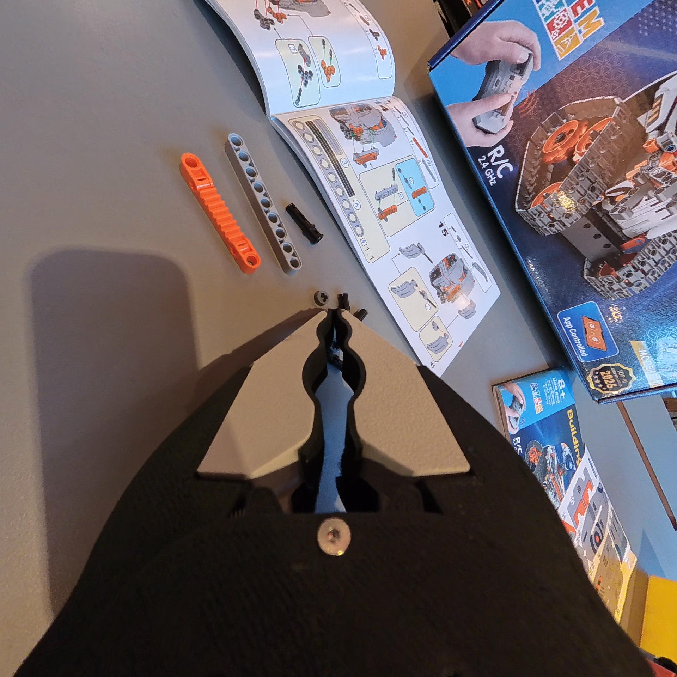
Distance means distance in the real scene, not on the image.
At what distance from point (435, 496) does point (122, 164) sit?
16.1 centimetres

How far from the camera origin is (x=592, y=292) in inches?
8.97

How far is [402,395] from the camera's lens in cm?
8.5

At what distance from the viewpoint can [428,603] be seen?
0.140 feet

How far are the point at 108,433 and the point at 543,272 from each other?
0.299 meters

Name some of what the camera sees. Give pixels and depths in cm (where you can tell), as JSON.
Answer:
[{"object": "grey table", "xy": [91, 128], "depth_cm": 11.3}, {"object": "orange toothed rack", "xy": [219, 214], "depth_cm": 12.8}, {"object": "small black connector pin", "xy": [343, 301]}]

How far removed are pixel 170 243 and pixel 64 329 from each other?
0.049 m

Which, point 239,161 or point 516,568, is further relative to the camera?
point 239,161

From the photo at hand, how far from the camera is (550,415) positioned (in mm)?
249

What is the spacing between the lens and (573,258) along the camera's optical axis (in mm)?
224

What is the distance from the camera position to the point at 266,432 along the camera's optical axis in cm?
7.4

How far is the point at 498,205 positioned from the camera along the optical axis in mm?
231

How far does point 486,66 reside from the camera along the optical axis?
0.202 m

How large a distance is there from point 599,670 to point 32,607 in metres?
0.134

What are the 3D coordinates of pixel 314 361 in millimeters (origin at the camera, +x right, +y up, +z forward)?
(-9, -8, 102)

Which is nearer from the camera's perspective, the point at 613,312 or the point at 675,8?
the point at 675,8

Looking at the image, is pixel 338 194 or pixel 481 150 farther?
pixel 481 150

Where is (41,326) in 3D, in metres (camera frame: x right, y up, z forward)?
(-0.098, 0.004, 0.094)
